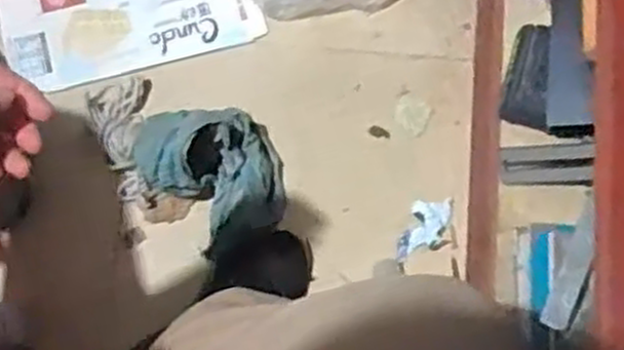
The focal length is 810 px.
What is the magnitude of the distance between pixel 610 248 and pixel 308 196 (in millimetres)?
380

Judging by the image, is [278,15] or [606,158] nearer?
[606,158]

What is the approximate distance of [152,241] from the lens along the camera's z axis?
95.5cm

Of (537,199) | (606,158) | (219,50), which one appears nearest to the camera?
(606,158)

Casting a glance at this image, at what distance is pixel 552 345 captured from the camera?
772 mm

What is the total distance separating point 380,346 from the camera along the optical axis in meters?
0.512

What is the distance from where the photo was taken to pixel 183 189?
903 millimetres

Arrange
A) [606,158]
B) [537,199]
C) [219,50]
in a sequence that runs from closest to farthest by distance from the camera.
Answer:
[606,158] < [537,199] < [219,50]

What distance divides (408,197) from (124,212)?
340 mm

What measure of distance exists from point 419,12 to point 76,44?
1.423 feet

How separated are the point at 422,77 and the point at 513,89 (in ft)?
0.505

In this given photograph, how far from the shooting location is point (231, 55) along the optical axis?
1.005 m

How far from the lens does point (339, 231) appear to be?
973mm

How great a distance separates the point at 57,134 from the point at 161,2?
216 millimetres

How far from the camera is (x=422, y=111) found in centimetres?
101.9

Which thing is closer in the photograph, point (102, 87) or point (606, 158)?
point (606, 158)

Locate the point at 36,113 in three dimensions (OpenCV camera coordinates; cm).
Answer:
(-16.2, -3.6, 45.9)

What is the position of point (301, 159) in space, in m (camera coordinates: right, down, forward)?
(-0.014, -0.019, 0.993)

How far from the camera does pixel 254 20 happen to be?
1.013 metres

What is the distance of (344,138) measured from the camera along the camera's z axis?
100.1 centimetres

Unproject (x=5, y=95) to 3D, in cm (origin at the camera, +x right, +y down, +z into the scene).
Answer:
(-17.7, -4.6, 44.8)

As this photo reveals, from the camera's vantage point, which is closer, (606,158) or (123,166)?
(606,158)

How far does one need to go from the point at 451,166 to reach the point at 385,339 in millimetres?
513
